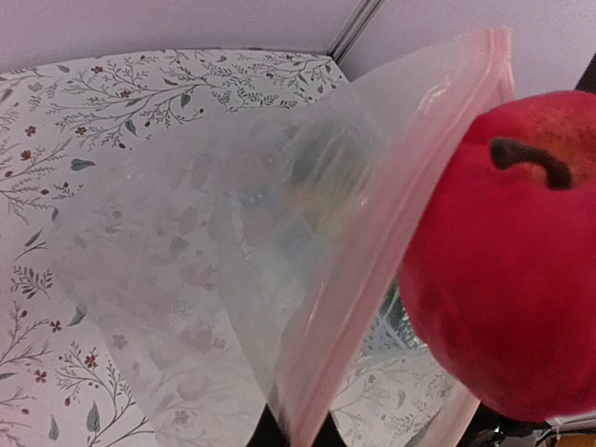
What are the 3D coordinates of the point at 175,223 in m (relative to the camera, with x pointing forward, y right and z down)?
(0.337, -0.133, 0.005)

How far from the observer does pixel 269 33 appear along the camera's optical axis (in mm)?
556

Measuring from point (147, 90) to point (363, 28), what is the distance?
497 mm

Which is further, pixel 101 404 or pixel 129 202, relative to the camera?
pixel 129 202

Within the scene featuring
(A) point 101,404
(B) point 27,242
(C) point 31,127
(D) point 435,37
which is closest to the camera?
(A) point 101,404

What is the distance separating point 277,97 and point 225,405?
46.5cm

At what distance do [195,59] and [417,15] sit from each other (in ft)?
1.44

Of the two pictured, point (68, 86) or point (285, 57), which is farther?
point (285, 57)

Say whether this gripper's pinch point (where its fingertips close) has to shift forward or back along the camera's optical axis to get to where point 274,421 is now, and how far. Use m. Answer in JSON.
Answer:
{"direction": "back", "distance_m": 0.030}

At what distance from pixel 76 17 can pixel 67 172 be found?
0.25 meters

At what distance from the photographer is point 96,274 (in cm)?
28.2

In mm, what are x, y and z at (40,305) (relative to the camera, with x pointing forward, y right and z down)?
(240, -255, 87)

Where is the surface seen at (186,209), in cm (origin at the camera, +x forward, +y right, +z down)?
(34.6, -12.3, -1.2)

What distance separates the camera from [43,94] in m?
0.33

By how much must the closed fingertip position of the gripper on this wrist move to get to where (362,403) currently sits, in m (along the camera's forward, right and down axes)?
(0.249, 0.083, 0.176)

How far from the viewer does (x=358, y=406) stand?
0.34 m

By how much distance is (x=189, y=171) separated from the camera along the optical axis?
0.37 metres

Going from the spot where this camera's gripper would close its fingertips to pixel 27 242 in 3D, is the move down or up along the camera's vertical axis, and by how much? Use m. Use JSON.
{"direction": "up", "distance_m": 0.027}

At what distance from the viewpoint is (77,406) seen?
0.711 ft

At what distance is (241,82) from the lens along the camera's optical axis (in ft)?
1.63

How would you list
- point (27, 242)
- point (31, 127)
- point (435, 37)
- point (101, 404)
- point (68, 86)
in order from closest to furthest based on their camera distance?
point (101, 404)
point (27, 242)
point (31, 127)
point (68, 86)
point (435, 37)

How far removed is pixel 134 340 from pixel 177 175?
0.20 m

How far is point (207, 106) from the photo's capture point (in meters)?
0.44

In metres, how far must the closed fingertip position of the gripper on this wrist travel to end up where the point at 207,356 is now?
0.24

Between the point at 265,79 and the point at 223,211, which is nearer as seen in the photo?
the point at 223,211

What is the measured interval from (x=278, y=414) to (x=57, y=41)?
1.810 ft

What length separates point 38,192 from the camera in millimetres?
282
